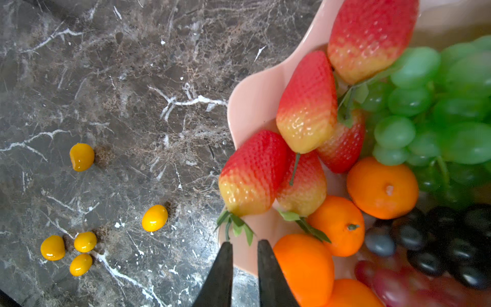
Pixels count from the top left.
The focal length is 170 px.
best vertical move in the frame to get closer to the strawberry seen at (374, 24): up
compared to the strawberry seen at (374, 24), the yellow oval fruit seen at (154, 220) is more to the left in this shot.
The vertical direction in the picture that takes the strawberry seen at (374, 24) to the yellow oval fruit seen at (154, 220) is down.
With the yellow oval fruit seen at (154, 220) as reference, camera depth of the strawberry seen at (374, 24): closer.
